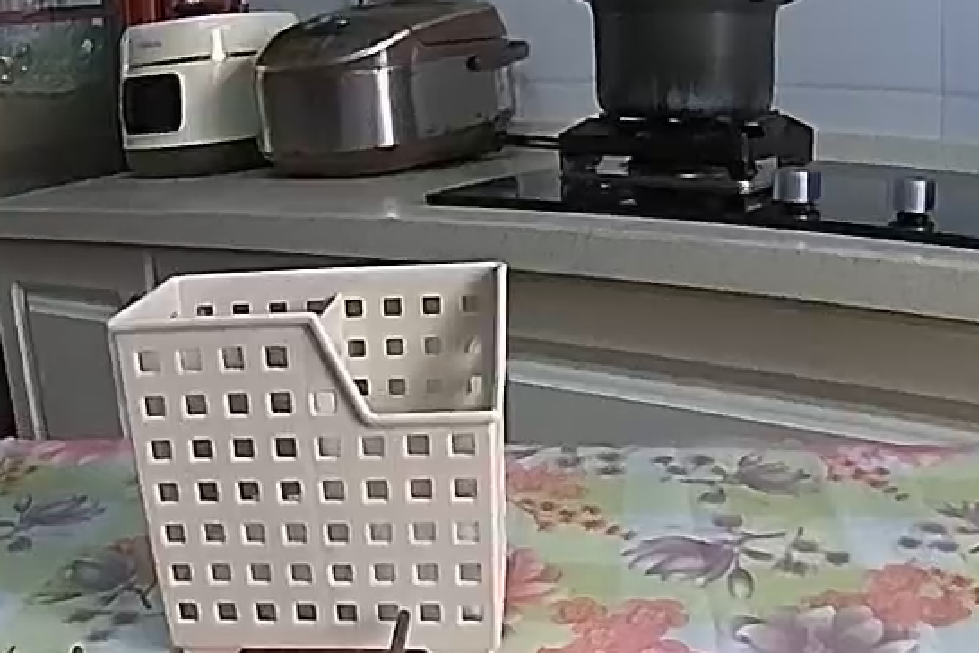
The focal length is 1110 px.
Along the viewing direction, how far away is the white appliance at (194, 67)? 138.9 centimetres
Which is closer to the camera if you compare the black hob at (861, 212) and the cream perforated utensil basket at (312, 415)? the cream perforated utensil basket
Is the cream perforated utensil basket at (312, 415) more than 20 centimetres in width? Return a boolean. false
